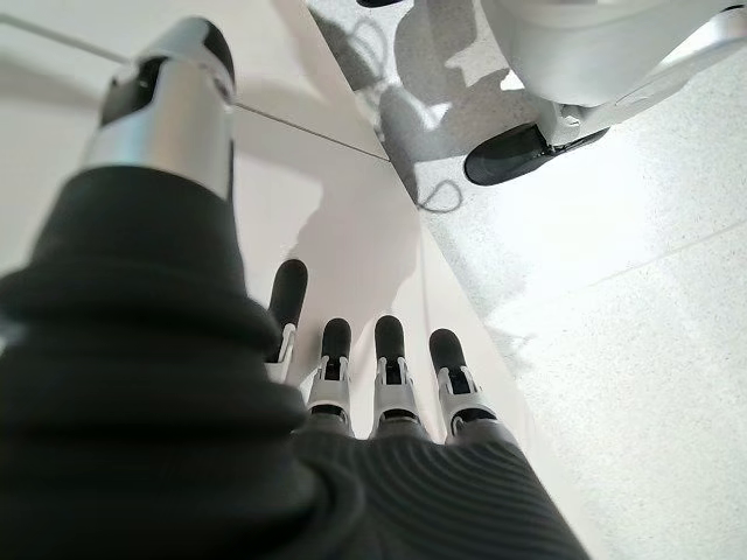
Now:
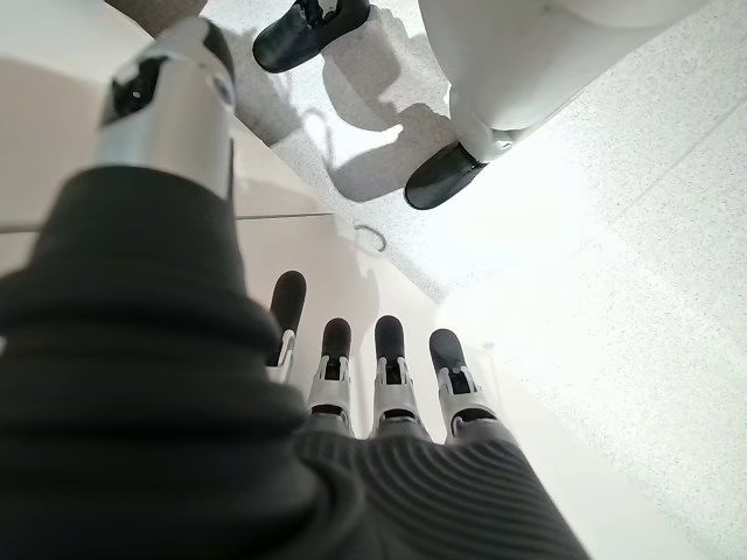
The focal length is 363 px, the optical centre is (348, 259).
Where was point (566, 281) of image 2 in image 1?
[596, 298]
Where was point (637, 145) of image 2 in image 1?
[729, 180]
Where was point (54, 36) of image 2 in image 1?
out of view
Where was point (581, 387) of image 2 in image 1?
[572, 403]
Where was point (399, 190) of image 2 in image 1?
[460, 158]
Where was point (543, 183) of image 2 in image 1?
[611, 192]
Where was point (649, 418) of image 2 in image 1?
[629, 454]
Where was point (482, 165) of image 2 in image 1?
[553, 150]
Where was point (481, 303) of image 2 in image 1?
[501, 293]
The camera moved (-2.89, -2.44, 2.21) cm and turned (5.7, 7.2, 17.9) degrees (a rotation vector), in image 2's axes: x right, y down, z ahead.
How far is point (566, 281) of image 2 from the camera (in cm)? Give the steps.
In image 1: (596, 298)
Lens distortion: too large to triangulate
Depth by eye ≈ 57.2 cm
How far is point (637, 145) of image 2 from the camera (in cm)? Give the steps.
In image 1: (729, 180)
Lens distortion: too large to triangulate
Depth by eye ≈ 53.0 cm
